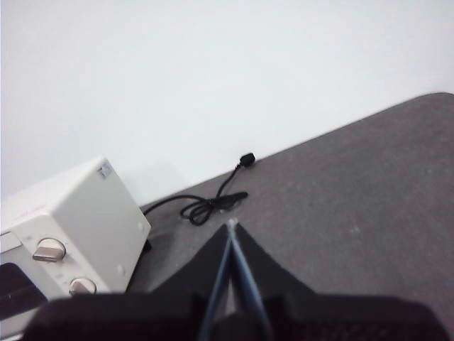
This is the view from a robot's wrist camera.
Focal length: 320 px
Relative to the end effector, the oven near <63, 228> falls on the left.
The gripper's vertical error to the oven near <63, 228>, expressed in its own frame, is 6.1 in down.
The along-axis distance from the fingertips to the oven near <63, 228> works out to 10.0 in.
